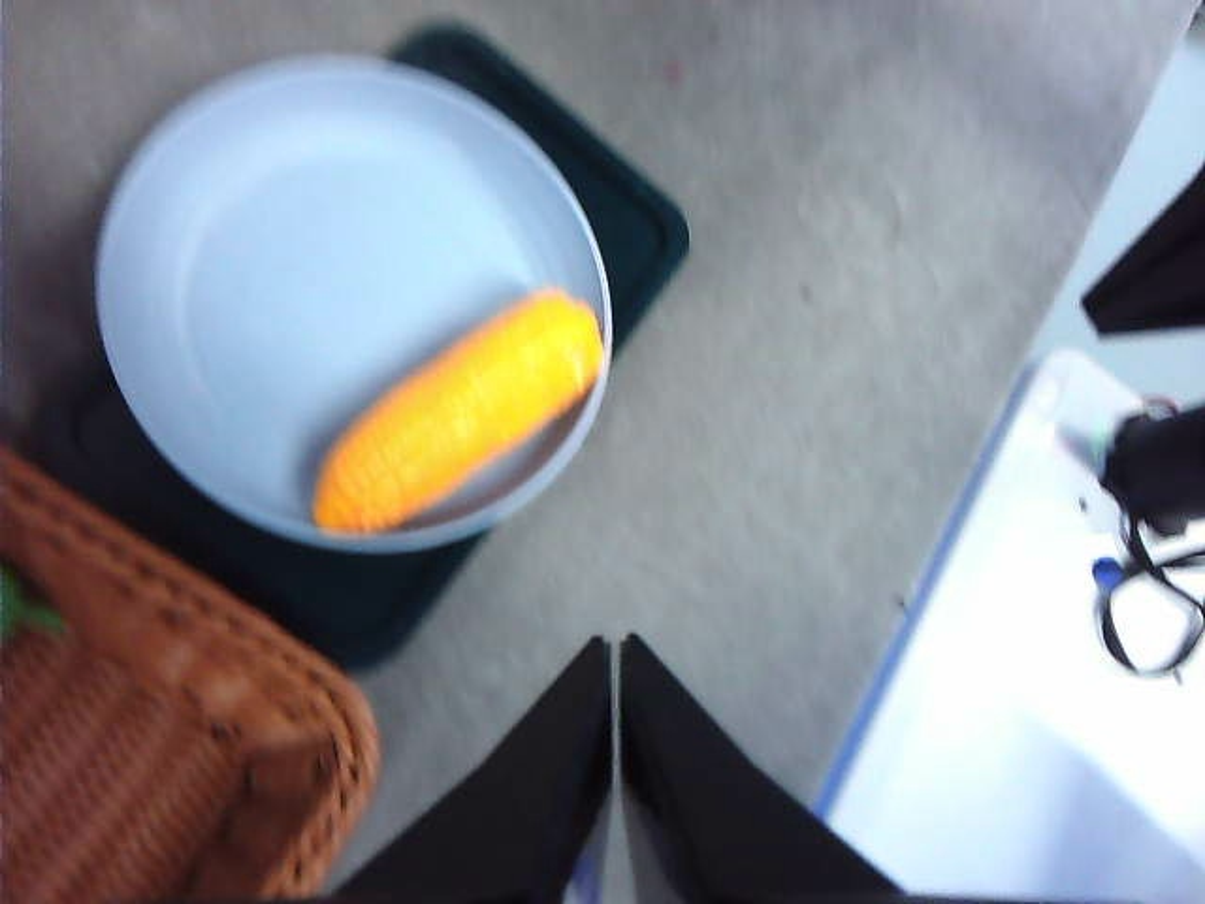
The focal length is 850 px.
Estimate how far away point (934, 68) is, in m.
0.521
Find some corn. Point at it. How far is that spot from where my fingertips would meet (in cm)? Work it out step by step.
Where the fingertips would meet: at (623, 658), depth: about 12.3 cm
Corn: at (462, 411), depth: about 34.2 cm
Ahead = object depth - fingertip depth = 34.2 - 12.3 = 21.9 cm
Right of the fingertips: about -6.3 cm
Down from the fingertips: about -4.6 cm
Straight-line distance = sqrt(ahead^2 + right^2 + down^2) = sqrt(21.9^2 + (-6.3)^2 + (-4.6)^2) = 23.2 cm
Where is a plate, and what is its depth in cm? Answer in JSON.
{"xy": [283, 228], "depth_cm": 37.9}
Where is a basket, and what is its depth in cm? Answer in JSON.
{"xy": [170, 754], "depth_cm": 31.7}
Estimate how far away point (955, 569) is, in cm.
44.6
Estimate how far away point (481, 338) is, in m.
0.360
